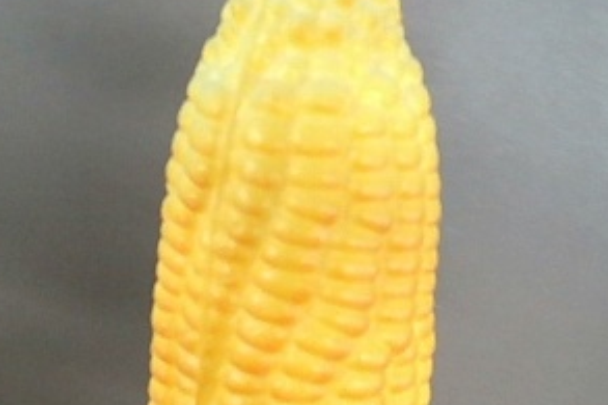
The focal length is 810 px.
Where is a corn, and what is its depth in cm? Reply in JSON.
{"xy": [297, 258], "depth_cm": 10.9}
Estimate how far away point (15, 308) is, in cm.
38.2
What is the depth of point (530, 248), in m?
0.364
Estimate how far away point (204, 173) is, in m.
0.113
